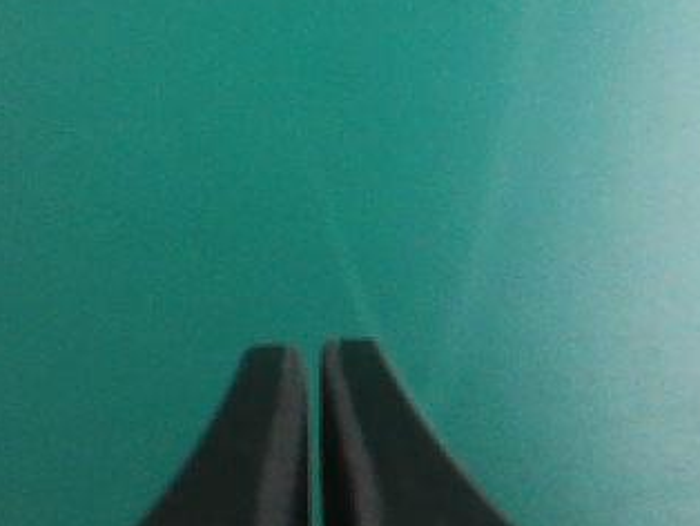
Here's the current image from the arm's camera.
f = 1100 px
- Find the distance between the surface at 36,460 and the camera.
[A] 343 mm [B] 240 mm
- [A]
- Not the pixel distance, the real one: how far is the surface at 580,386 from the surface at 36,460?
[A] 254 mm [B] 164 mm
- [B]
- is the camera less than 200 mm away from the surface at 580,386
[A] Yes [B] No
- [B]
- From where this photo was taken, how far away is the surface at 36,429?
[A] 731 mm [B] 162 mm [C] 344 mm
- [C]
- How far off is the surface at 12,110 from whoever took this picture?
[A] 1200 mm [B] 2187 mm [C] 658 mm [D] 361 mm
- [D]
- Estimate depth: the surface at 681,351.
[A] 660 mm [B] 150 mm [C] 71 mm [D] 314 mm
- [D]
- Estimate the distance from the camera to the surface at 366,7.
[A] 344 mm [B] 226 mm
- [A]
